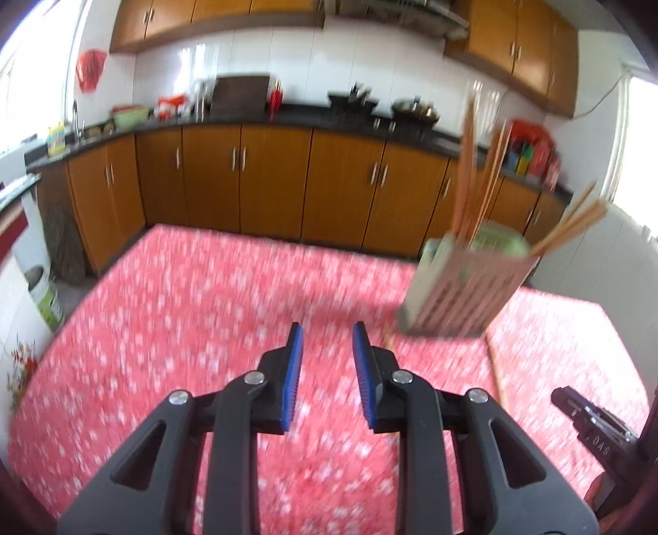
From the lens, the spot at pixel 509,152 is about 1.49 metres away.
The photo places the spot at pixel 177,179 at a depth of 1.28 metres.
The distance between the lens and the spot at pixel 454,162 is 1.21 metres.
